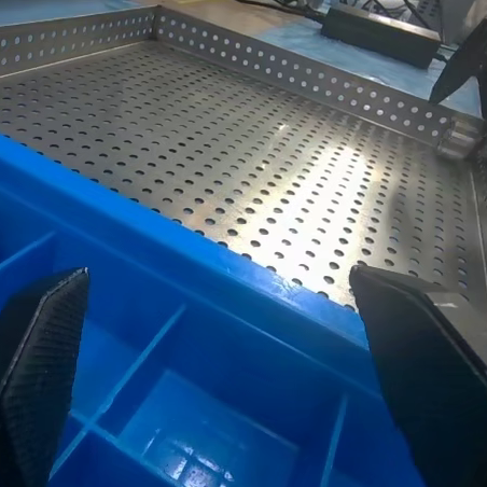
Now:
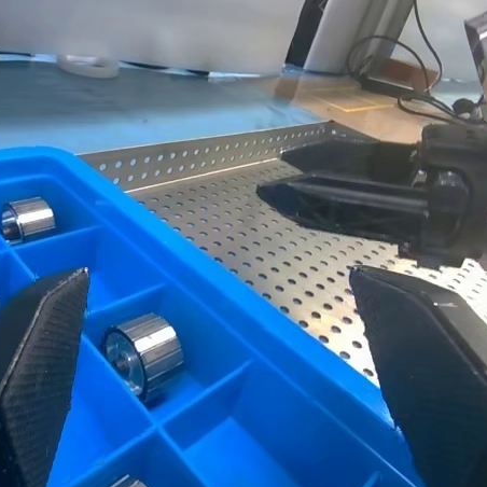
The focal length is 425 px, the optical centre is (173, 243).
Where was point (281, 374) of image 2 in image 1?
[83, 234]
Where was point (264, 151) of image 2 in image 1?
[89, 42]
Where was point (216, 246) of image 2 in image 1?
[35, 140]
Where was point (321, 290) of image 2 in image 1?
[153, 167]
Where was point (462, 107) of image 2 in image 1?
out of view
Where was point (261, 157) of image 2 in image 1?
[87, 49]
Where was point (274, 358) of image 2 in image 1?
[72, 219]
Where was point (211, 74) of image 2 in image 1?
out of view
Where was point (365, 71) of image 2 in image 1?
out of view
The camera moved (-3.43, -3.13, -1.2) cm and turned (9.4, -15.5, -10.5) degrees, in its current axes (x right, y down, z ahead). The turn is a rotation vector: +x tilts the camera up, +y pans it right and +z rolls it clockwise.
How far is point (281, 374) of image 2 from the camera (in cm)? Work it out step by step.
Match in image 1: (83, 234)
Lens distortion: small
Without the rotation = (83, 234) rotated by (-9.4, 15.5, 10.5) degrees = (195, 298)
Disparity in x = 195 − 281 = -86 px
Pixels from centre = 195 − 173 = 22 px
Depth = (focal length × move right − pixels from centre × move ahead) ÷ disparity = (425 × (-3.43) − 22 × (-1.2)) ÷ (-86) = (-1457.75 − (-26.4)) ÷ (-86) = -1431.35 ÷ (-86) = 16.6 cm
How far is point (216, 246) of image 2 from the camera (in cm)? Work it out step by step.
Match in image 1: (35, 140)
Lens distortion: small
Without the rotation = (35, 140) rotated by (-9.4, 15.5, 10.5) degrees = (169, 203)
Disparity in x = 169 − 216 = -47 px
Pixels from centre = 169 − 173 = -4 px
Depth = (focal length × move right − pixels from centre × move ahead) ÷ disparity = (425 × (-3.43) − (-4) × (-1.2)) ÷ (-47) = (-1457.75 − 4.8) ÷ (-47) = -1462.55 ÷ (-47) = 31.1 cm
